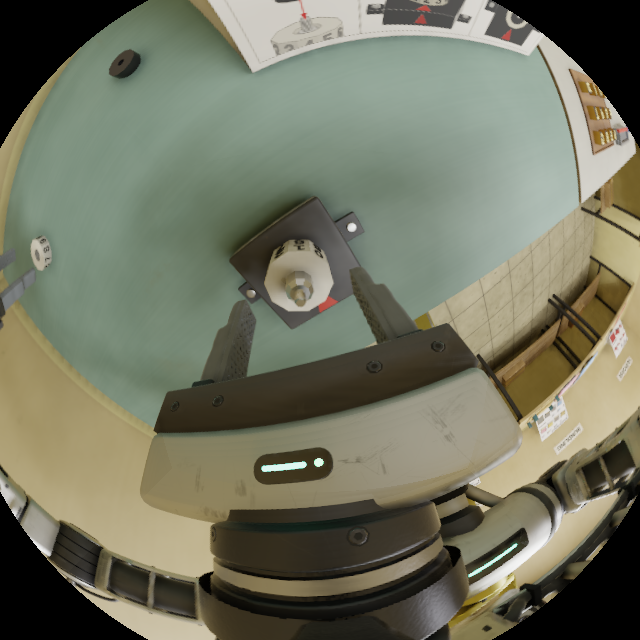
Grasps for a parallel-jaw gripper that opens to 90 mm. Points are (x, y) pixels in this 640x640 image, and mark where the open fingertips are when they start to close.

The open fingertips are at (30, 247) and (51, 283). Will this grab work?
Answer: No

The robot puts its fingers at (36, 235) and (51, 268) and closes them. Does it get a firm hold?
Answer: Yes

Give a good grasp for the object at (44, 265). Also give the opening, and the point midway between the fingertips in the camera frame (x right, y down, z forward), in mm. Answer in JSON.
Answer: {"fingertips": [[38, 230], [49, 272]], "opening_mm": 75, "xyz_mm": [-436, -108, 123]}

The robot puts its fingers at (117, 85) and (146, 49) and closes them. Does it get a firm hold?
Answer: Yes

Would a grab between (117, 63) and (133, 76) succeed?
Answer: Yes

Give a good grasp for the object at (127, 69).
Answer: [[112, 86], [145, 46]]

